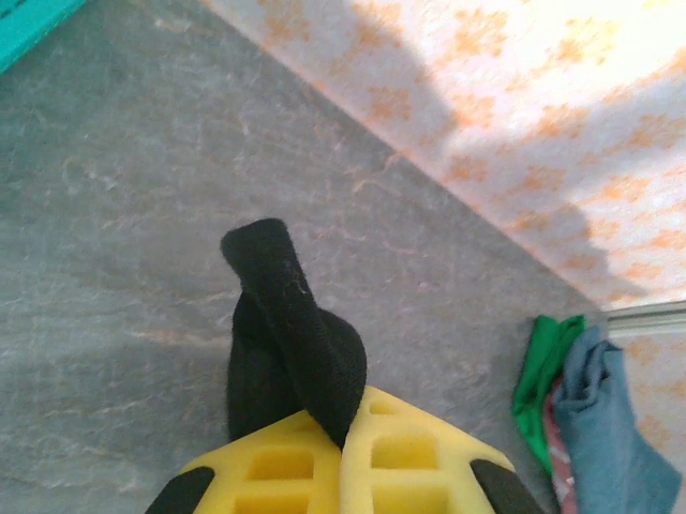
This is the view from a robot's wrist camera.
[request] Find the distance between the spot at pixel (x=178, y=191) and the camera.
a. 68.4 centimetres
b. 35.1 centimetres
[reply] b.
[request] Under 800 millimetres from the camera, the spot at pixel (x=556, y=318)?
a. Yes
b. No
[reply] a.
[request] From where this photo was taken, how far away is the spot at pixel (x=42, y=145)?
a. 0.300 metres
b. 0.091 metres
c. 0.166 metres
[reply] a.
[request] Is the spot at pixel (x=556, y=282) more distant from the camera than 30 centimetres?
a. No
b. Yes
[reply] b.
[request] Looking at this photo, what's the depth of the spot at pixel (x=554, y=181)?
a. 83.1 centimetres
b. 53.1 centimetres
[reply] b.
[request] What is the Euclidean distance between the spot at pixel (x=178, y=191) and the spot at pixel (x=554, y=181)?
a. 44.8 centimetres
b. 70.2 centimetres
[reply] a.
